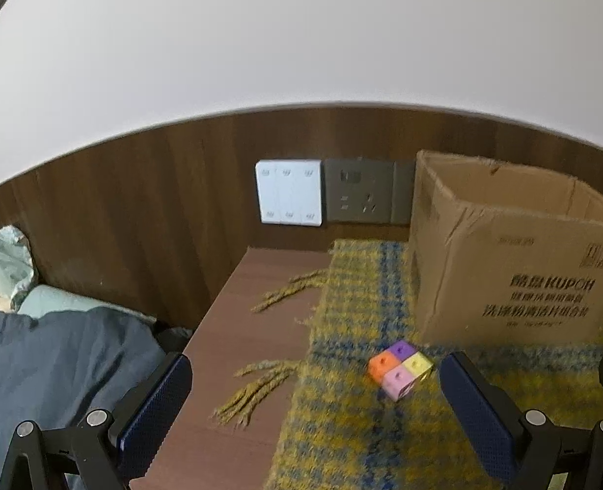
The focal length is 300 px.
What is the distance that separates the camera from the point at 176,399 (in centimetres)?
8.6

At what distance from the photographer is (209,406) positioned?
0.243 metres

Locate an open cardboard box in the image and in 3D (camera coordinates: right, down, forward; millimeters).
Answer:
[516,264], at (171, 13, 198)

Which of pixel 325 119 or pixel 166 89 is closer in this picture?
pixel 325 119

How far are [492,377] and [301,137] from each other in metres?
0.345

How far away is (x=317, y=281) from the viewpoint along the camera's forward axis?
1.252ft

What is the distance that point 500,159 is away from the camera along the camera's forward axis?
1.016 ft

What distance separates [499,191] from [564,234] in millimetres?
146

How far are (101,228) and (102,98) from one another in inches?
10.77

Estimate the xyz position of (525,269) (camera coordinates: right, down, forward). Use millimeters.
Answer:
(182, 17, 198)

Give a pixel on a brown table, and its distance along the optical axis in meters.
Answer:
(219, 397), 0.251 meters

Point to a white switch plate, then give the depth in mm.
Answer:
[288, 192], 398 mm

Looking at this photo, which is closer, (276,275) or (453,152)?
(453,152)

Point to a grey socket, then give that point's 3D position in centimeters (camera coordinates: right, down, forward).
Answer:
(359, 191), at (7.3, -7.0, 38.0)

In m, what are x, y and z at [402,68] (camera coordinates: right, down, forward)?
(0.125, -0.231, 0.326)

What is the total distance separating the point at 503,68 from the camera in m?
0.283

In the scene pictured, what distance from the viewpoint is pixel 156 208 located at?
0.483 m

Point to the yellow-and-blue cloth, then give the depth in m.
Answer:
(369, 451), 0.185 m

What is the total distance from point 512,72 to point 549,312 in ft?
1.012

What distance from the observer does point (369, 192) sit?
0.377 m

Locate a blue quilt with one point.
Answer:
(15,377)

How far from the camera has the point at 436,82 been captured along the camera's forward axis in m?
0.323

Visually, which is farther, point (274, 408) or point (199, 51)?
point (199, 51)
